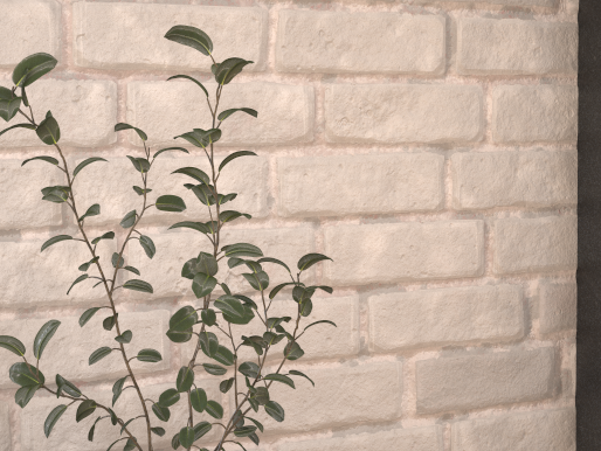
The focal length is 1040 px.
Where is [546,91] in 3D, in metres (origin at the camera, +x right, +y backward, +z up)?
(0.27, -1.14, 0.15)

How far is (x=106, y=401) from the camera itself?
0.96 meters

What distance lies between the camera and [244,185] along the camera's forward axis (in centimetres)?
100

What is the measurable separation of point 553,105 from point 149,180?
0.46 m

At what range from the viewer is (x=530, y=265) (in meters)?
1.15

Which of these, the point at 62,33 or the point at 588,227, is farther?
the point at 588,227

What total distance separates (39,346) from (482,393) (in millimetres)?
524

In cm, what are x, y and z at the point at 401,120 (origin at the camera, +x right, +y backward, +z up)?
(10, -106, 11)

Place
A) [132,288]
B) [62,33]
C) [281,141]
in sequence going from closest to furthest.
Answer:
1. [132,288]
2. [62,33]
3. [281,141]

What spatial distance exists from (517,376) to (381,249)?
223 mm

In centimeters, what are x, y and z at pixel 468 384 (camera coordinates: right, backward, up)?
(18, -112, -17)

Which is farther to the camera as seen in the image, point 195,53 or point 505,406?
point 505,406

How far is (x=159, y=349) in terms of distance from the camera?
98 cm

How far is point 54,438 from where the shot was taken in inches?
37.2

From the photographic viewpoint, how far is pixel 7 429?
93 centimetres

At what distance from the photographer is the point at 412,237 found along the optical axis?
1081 millimetres

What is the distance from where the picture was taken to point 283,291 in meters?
1.03

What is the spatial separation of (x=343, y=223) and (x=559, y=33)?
330 millimetres

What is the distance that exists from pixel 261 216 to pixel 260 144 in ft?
0.23

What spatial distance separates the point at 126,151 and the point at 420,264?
0.33m

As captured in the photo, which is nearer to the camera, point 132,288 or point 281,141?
point 132,288

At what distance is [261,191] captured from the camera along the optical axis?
101cm

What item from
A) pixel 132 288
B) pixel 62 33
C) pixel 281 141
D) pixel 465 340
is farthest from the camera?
pixel 465 340
